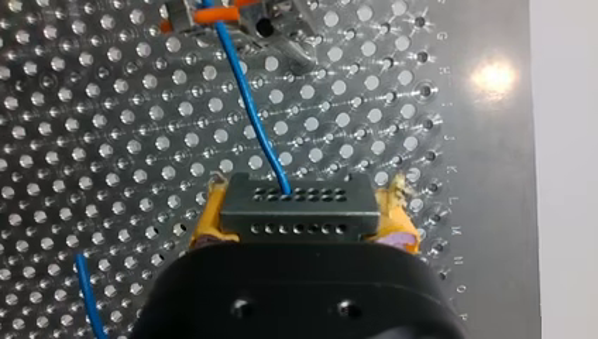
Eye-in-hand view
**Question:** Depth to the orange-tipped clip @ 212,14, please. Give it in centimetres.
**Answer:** Looks like 10.4 cm.

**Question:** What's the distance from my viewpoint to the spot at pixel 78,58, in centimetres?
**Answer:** 27.6 cm, roughly.

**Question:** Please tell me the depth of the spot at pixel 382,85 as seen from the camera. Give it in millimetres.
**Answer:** It's about 259 mm away.

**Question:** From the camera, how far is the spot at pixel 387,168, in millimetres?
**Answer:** The spot at pixel 387,168 sits about 268 mm away.

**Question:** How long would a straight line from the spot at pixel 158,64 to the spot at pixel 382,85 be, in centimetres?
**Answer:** My estimate is 14.3 cm.

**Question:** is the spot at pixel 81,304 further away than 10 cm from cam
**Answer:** yes

